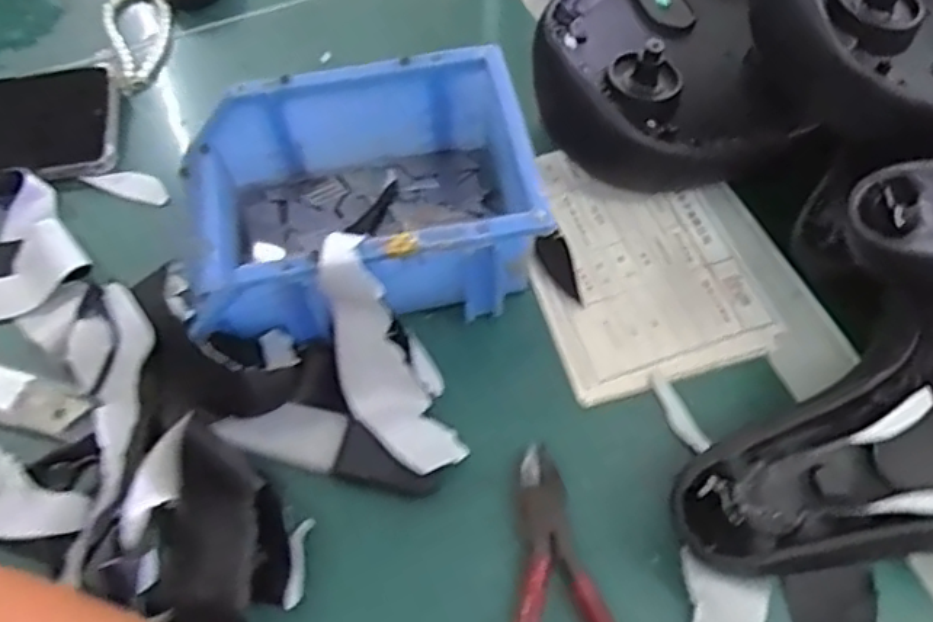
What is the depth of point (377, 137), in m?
0.374
